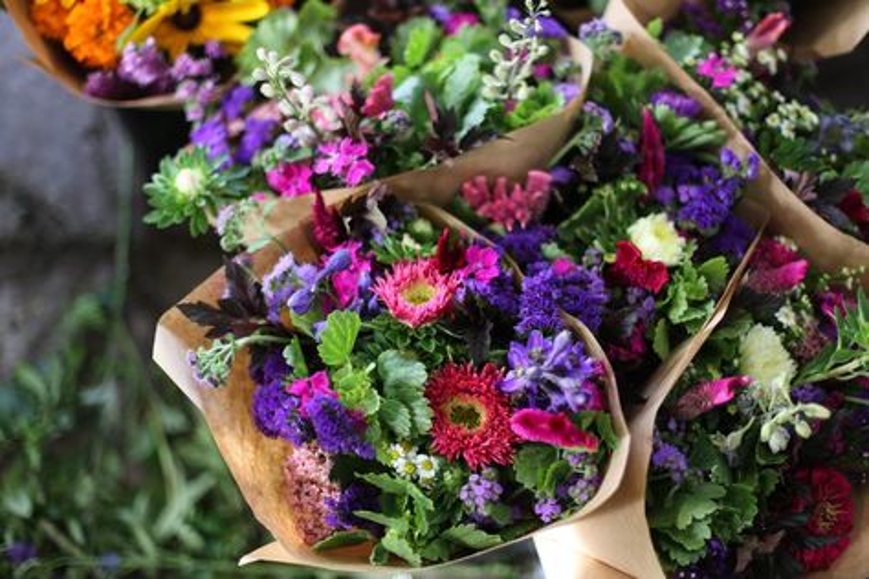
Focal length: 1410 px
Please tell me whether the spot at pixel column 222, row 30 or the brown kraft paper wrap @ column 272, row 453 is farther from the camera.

spot at pixel column 222, row 30

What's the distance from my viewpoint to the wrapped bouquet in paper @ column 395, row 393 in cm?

77

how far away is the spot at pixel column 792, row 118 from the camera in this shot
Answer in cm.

92

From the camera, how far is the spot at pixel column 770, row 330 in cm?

82

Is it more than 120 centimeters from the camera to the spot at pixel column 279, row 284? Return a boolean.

False

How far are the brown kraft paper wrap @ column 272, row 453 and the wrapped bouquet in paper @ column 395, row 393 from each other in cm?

10

